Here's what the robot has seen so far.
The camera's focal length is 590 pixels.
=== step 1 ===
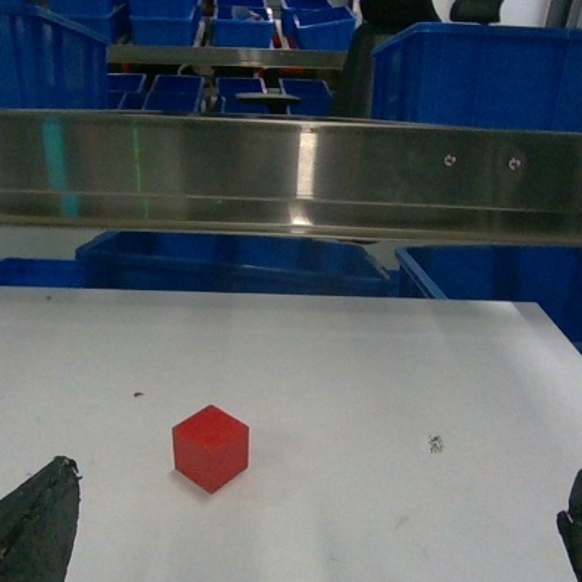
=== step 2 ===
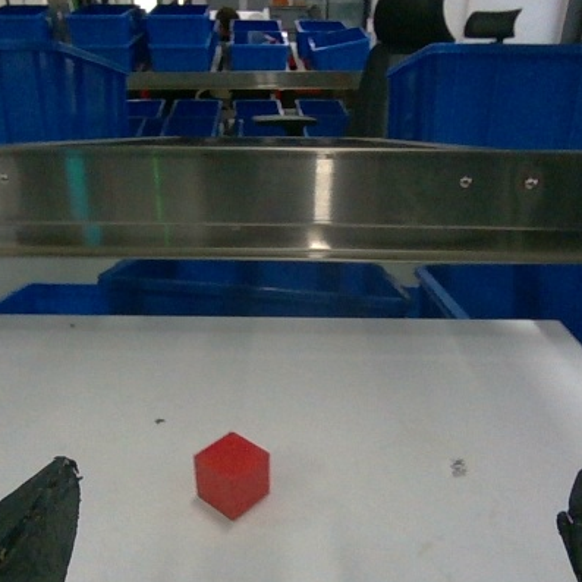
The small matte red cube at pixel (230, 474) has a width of 5.0 centimetres.
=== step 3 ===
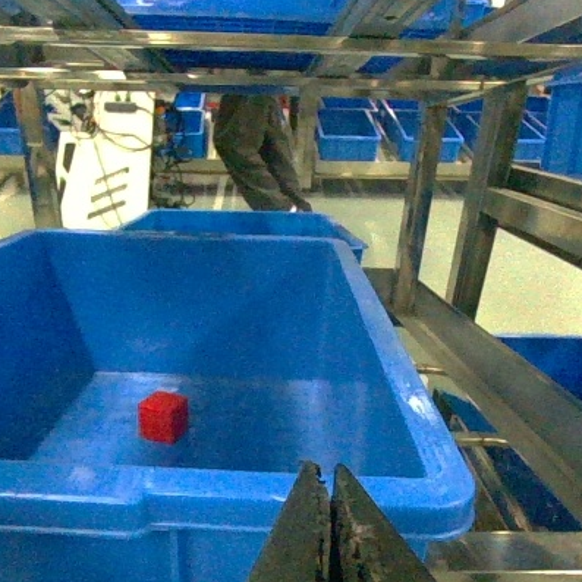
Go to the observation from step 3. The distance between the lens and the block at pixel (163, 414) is 54.4 centimetres.
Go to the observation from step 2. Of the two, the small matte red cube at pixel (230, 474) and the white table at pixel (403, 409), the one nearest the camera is the small matte red cube.
